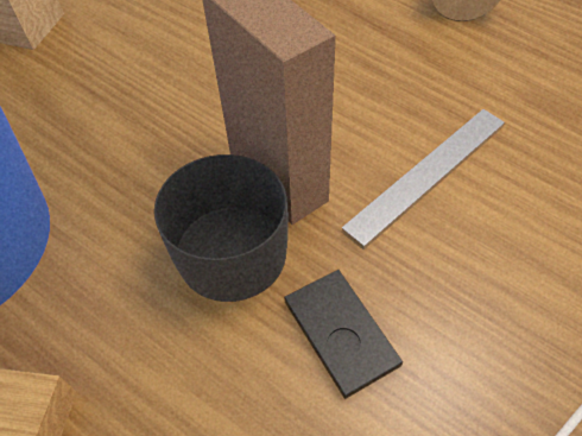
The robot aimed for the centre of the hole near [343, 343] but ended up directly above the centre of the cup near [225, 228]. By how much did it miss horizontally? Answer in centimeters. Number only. 12.7
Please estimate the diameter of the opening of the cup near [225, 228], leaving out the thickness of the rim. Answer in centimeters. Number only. 9.5
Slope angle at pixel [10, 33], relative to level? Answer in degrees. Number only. 90
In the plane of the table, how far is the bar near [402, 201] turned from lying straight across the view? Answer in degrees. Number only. 44
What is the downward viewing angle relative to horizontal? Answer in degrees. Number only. 54
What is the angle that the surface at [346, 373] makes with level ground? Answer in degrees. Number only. 0
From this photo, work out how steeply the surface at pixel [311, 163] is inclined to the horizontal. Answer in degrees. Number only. 90
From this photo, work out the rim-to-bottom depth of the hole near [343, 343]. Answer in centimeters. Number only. 0.4
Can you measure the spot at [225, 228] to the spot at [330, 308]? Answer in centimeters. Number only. 12.0
